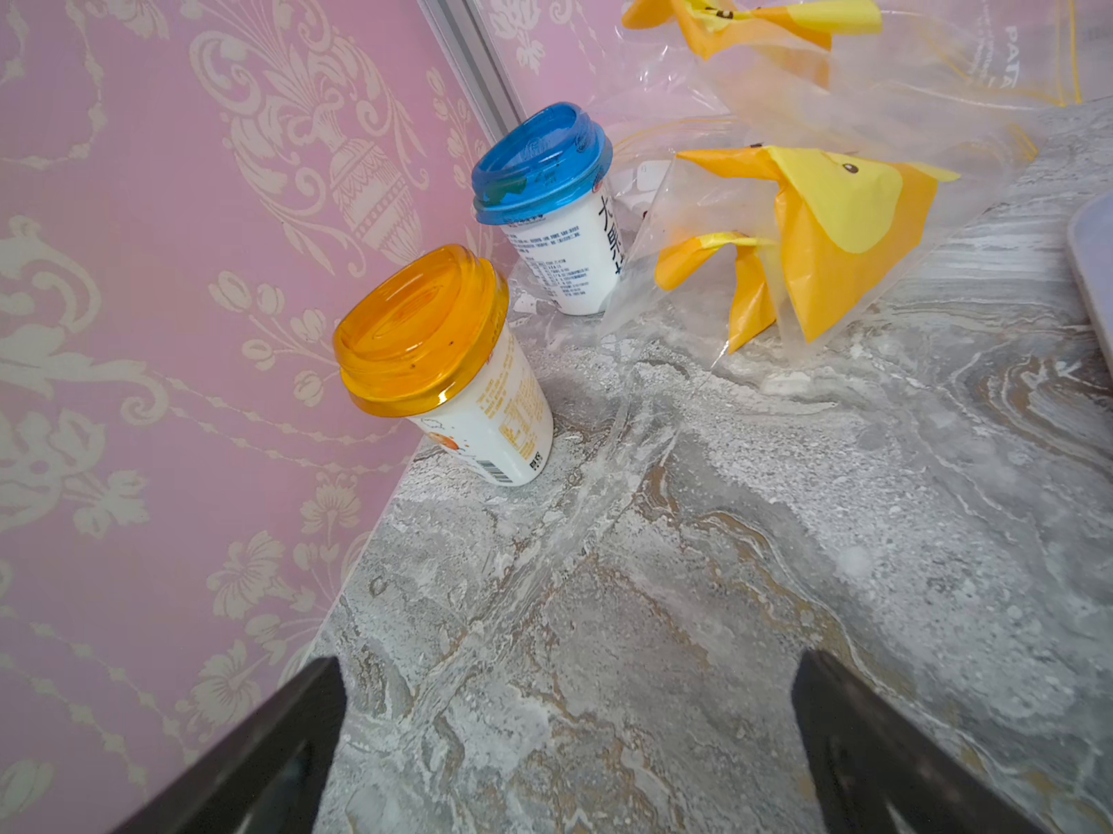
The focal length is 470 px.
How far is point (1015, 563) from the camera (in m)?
0.16
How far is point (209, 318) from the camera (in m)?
0.29
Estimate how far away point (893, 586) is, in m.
0.17
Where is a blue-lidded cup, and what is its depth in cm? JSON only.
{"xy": [541, 193], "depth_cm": 27.7}
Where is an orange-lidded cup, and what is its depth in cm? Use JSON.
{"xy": [434, 363], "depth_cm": 20.3}
